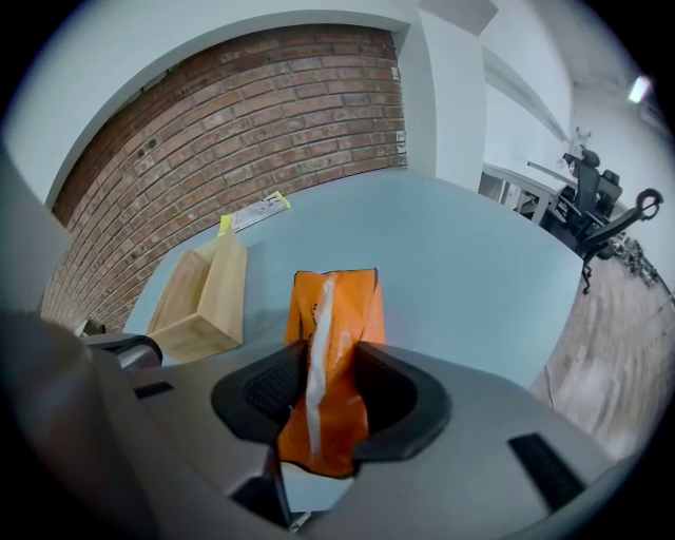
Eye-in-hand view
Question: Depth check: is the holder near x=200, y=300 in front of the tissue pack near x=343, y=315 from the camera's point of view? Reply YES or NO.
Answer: NO

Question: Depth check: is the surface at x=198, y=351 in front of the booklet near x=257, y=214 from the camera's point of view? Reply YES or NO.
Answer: YES

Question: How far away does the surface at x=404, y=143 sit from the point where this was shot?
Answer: 65 cm

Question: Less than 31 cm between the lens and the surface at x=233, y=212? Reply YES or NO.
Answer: NO

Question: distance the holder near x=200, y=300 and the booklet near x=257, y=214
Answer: 42 cm

